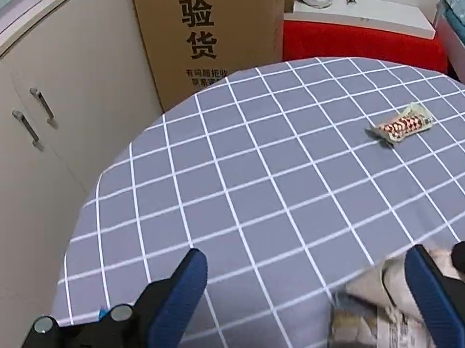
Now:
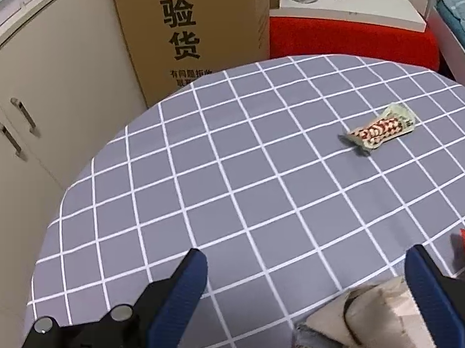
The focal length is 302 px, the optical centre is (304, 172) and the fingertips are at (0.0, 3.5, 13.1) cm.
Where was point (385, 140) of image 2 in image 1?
[407, 135]
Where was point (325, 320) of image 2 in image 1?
[364, 285]
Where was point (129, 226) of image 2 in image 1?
[171, 206]
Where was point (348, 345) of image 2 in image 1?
[385, 306]
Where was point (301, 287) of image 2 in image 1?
[337, 261]
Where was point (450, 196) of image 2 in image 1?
[464, 186]
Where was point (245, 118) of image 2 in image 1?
[279, 111]
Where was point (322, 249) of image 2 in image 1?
[355, 228]
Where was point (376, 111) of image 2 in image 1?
[397, 109]
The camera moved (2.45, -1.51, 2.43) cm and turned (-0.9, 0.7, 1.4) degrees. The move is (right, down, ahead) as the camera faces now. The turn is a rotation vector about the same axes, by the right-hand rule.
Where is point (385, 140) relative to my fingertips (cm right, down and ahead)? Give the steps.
In image 1: (407, 135)
Lens distortion: too large to triangulate
Depth by eye ≈ 26.1 cm
Right of the camera ≈ 7.2 cm
Down from the camera ≈ -2.8 cm
From the fingertips = (right, down, depth) − fingertips = (7.2, -2.8, 26.1) − (0.0, 3.5, 13.1) = (7.2, -6.3, 13.0) cm
Between the fingers? no
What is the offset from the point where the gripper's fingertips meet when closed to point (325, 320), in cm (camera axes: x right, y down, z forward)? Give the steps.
In image 1: (364, 285)
Lens distortion: too large to triangulate
Depth by eye ≈ 14.9 cm
Right of the camera ≈ 1.1 cm
Down from the camera ≈ 8.1 cm
From the fingertips = (right, down, depth) − fingertips = (1.1, 8.1, 14.9) − (0.0, 3.5, 13.1) = (1.1, 4.6, 1.8) cm
Between the fingers? no
